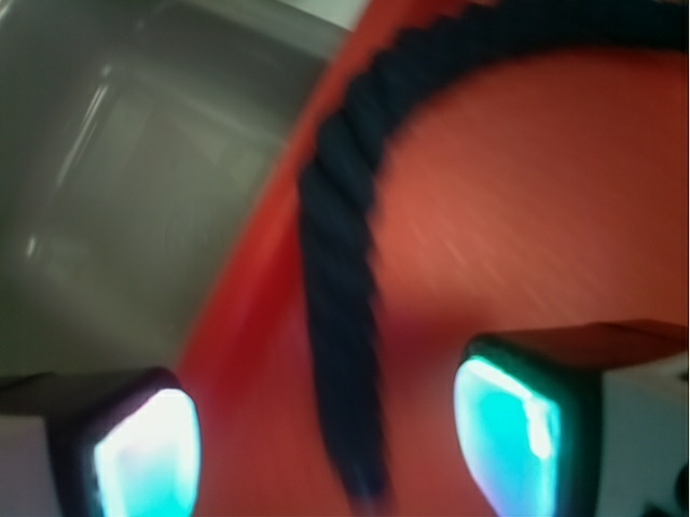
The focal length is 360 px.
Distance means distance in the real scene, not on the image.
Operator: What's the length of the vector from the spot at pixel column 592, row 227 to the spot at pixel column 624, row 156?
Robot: 2.5cm
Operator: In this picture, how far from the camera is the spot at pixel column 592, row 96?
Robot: 10.1cm
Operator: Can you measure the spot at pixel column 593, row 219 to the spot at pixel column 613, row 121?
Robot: 3.2cm
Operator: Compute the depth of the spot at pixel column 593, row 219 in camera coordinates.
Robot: 10.0cm
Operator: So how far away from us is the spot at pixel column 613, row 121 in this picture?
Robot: 10.0cm
